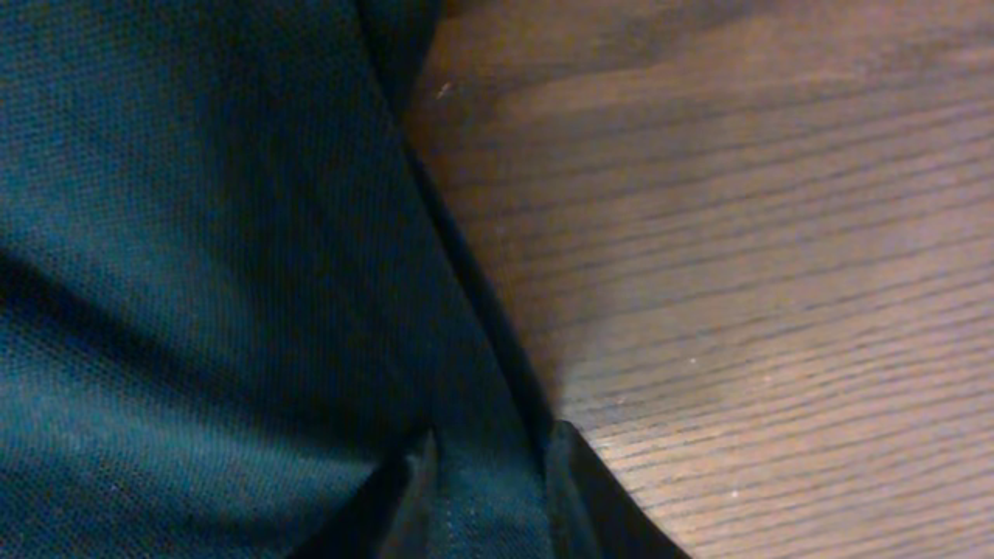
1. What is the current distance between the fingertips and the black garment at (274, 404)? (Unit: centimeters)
4.1 cm
